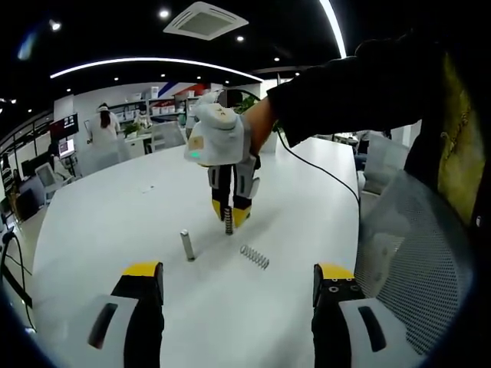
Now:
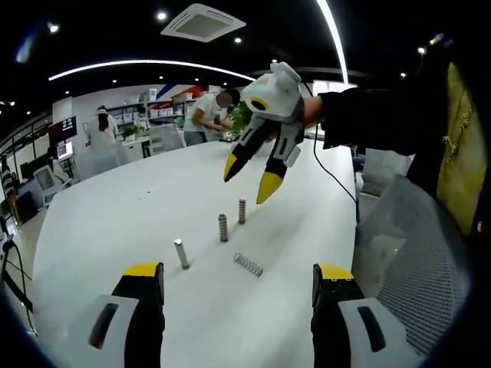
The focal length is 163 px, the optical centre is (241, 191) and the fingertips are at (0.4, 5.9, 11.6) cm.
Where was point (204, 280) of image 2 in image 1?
[210, 272]
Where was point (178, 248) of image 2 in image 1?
[184, 239]
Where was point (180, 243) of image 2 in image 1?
[186, 233]
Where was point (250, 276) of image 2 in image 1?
[256, 267]
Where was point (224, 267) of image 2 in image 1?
[230, 259]
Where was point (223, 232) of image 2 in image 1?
[228, 225]
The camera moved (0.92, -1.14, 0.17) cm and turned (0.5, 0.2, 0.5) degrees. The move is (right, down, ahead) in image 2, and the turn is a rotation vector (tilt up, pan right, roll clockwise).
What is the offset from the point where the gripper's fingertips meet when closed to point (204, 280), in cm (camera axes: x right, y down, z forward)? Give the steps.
Match in image 1: (210, 272)
Lens distortion: too large to triangulate
Estimated depth ≈ 21.8 cm
Right of the camera ≈ -5.7 cm
Down from the camera ≈ 13.6 cm
Offset = (right, down, depth) - fingertips = (-5.7, 13.6, 21.8) - (0.4, 5.9, 11.6) = (-6.1, 7.7, 10.2) cm
Between the fingers? no
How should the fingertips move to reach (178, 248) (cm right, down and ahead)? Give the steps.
Match in image 1: (184, 239)
Lens distortion: small
With the camera's turn undone = (184, 239) rotated by (-0.5, -0.2, -0.5) degrees = (184, 241)
Disparity in y = 241 - 248 = -7 px, too small to triangulate
Estimated depth ≈ 21.4 cm
Right of the camera ≈ -9.2 cm
Down from the camera ≈ 8.4 cm
Offset = (right, down, depth) - fingertips = (-9.2, 8.4, 21.4) - (0.4, 5.9, 11.6) = (-9.6, 2.5, 9.8) cm
Between the fingers? no
